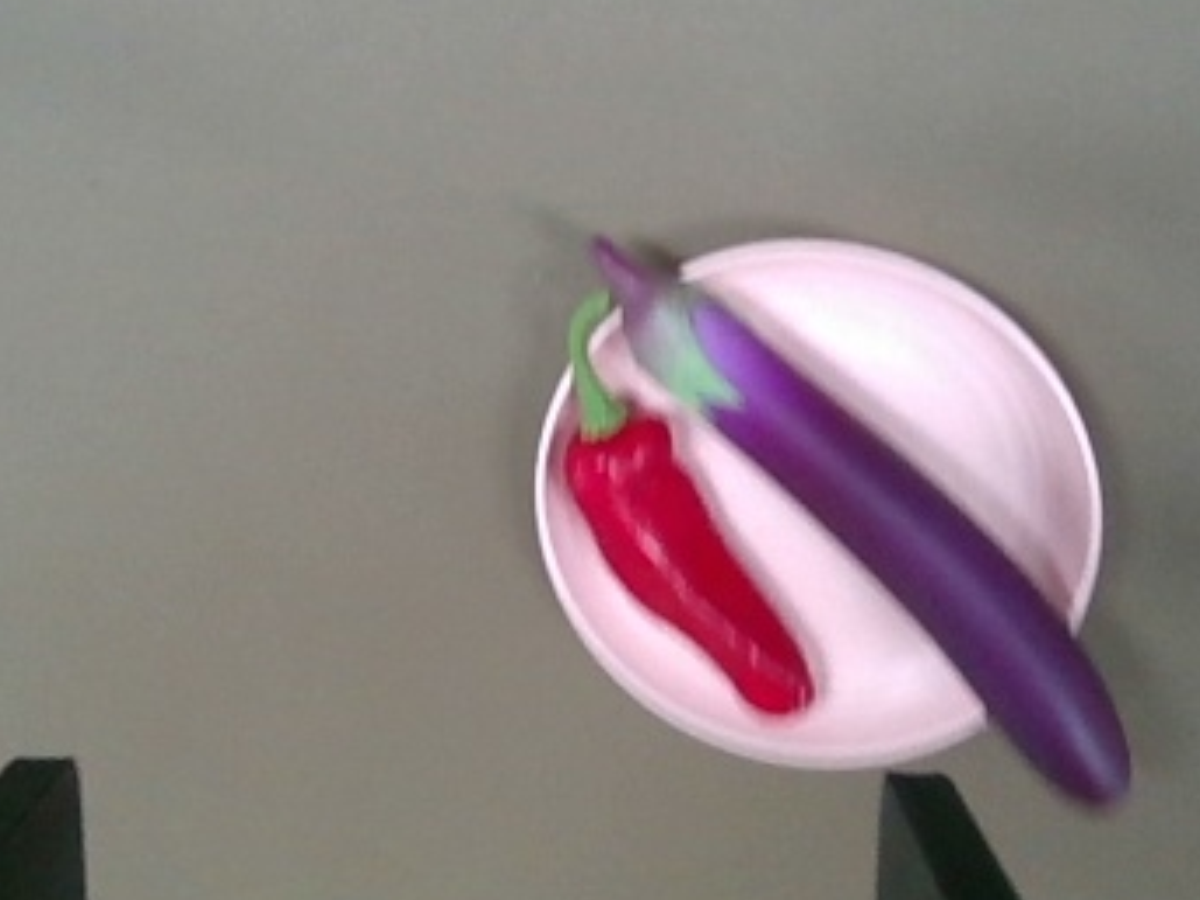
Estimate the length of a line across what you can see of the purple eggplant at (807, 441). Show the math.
Real size: about 24.2 cm
Edge pixels: (612, 242), (1129, 770)
Size in pixels = sqrt((1129 - 612)^2 + (770 - 242)^2) = 739 px
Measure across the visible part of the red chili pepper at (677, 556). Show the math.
Real size: about 15.0 cm
Edge pixels: (571, 361), (760, 708)
Size in pixels = sqrt((760 - 571)^2 + (708 - 361)^2) = 395 px
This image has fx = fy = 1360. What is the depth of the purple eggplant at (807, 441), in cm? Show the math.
Distance = focal length * real size / size in pixels = 1360 * 24.2 / 739 = 44.5 cm
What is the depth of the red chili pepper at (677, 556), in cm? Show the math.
Distance = focal length * real size / size in pixels = 1360 * 15.0 / 395 = 51.6 cm
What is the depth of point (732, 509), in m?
0.513
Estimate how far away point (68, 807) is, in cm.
14.6
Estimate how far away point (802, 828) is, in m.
0.550
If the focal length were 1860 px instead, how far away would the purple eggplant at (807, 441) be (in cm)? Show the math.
Distance = focal length * real size / size in pixels = 1860 * 24.2 / 739 = 60.9 cm
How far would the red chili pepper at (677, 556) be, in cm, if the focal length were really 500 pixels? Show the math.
Distance = focal length * real size / size in pixels = 500 * 15.0 / 395 = 19.0 cm
